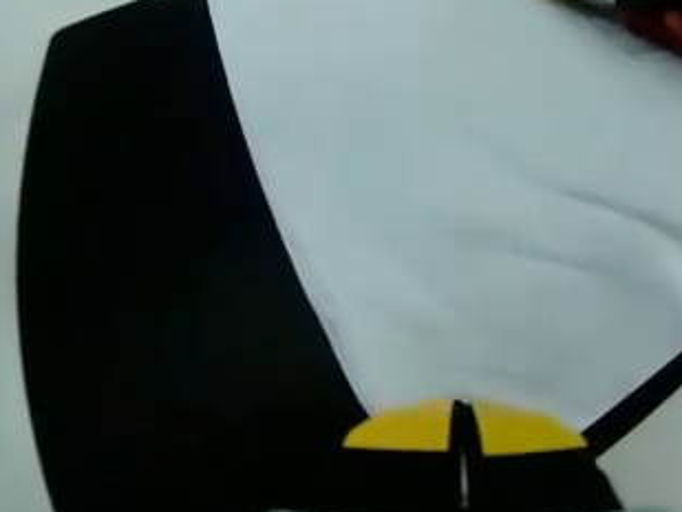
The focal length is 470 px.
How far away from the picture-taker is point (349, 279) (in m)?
0.147

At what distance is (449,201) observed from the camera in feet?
0.521

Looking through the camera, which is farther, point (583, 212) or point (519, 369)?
point (583, 212)

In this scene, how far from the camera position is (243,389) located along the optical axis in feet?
0.434

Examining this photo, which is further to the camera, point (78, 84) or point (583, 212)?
point (78, 84)

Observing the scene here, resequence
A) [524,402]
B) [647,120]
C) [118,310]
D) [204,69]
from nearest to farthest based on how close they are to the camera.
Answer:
1. [524,402]
2. [118,310]
3. [647,120]
4. [204,69]

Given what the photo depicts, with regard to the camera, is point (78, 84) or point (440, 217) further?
point (78, 84)

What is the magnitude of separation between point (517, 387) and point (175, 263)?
0.116m

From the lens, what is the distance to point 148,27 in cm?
23.2

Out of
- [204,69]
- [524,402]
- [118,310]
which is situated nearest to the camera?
[524,402]

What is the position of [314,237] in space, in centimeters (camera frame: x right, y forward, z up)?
(-0.9, 15.5, 0.6)

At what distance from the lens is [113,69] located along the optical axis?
0.700ft

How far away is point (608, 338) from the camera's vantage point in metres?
0.128

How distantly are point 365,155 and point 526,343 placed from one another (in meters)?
0.090

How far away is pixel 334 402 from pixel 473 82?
14.6cm

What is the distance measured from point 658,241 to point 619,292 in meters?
0.030

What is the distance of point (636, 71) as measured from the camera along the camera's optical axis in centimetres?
19.0

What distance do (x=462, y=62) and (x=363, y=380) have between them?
0.151 m

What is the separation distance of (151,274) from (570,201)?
15.2cm

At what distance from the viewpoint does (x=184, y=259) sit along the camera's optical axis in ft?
0.509

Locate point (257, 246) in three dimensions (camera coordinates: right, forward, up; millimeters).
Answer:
(-29, 157, 3)

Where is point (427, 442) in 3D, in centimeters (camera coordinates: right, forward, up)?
(1.6, 8.9, -3.8)

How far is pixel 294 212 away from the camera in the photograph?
0.529ft
